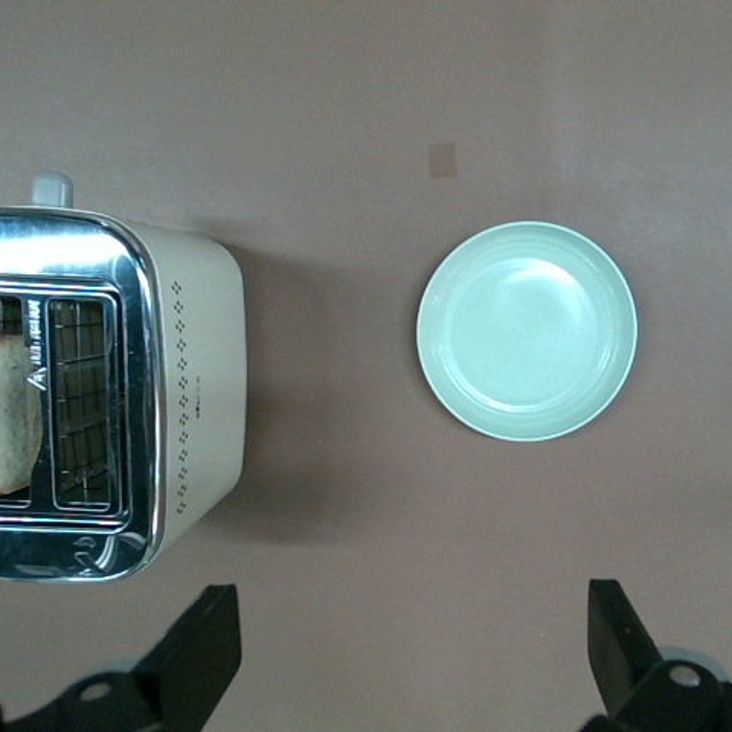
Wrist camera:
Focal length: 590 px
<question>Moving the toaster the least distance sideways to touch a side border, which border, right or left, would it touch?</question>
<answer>Left</answer>
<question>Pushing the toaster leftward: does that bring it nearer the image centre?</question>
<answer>No</answer>
